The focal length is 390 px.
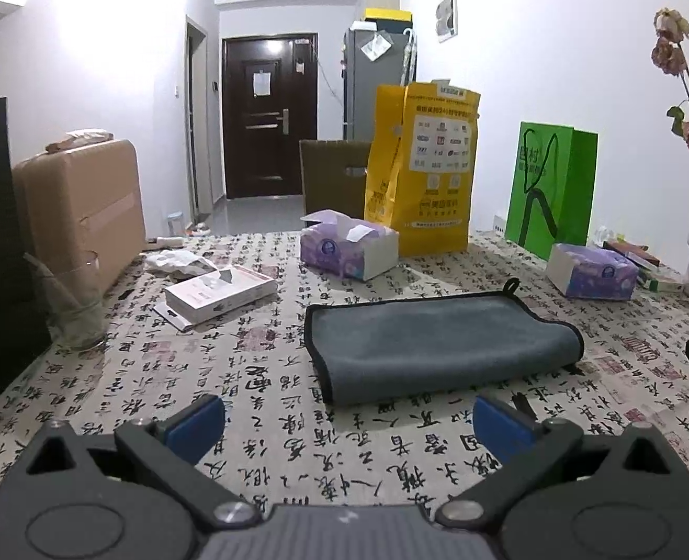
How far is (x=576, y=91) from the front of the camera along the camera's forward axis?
1043mm

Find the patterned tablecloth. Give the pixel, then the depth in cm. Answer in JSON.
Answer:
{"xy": [248, 372], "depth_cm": 37.7}

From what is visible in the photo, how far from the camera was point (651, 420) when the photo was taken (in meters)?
0.28

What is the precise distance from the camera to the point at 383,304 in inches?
19.27

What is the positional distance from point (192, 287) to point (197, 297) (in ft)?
0.12

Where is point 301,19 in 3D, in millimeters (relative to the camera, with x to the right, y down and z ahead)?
(-535, -3190, 3979)

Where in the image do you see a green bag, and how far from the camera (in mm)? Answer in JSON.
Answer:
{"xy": [551, 189], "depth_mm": 668}

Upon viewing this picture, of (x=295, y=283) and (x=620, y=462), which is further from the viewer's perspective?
(x=295, y=283)

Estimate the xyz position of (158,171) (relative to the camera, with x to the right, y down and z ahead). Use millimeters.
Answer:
(-1393, -831, 2631)

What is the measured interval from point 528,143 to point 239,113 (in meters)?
4.38

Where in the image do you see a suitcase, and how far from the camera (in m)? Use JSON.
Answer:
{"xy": [80, 205], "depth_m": 0.434}

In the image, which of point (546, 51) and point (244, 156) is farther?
point (244, 156)

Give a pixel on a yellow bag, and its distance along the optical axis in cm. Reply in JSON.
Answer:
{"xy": [420, 174], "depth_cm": 61.5}

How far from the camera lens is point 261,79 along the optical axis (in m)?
4.25

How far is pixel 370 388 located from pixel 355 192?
1106 mm

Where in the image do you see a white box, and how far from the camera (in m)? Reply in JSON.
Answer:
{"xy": [219, 294], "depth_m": 0.493}

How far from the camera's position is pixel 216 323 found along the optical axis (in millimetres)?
465

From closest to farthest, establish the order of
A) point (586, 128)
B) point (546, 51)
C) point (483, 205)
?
point (586, 128), point (546, 51), point (483, 205)

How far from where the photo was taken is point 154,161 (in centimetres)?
255.1

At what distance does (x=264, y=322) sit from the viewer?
470mm

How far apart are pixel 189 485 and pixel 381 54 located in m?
3.34

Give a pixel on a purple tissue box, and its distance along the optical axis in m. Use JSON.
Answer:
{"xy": [350, 249], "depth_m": 0.577}

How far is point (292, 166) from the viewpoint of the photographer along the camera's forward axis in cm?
461.3
